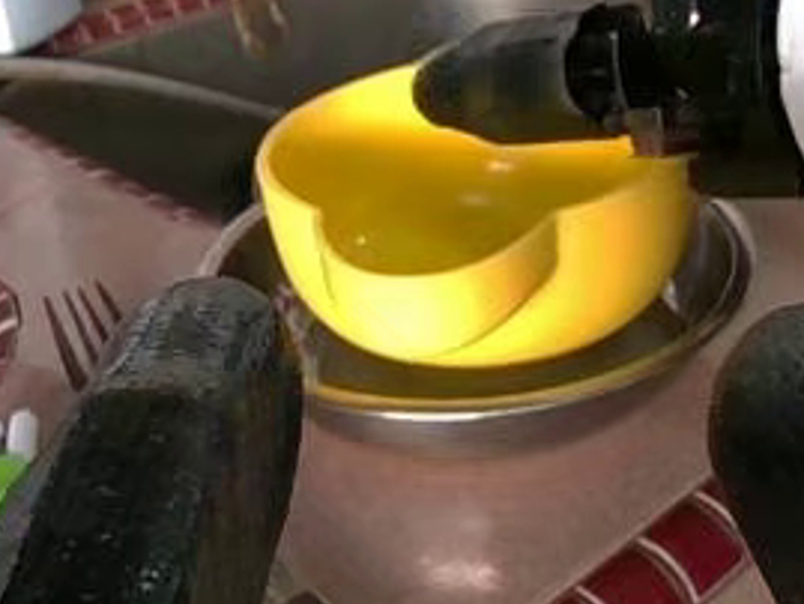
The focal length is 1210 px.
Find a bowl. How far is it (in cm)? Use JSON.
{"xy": [416, 213], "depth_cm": 32.8}
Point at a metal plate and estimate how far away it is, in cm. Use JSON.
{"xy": [428, 408], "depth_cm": 26.9}
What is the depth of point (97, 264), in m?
0.401
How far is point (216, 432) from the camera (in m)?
0.074
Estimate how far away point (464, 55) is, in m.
0.308
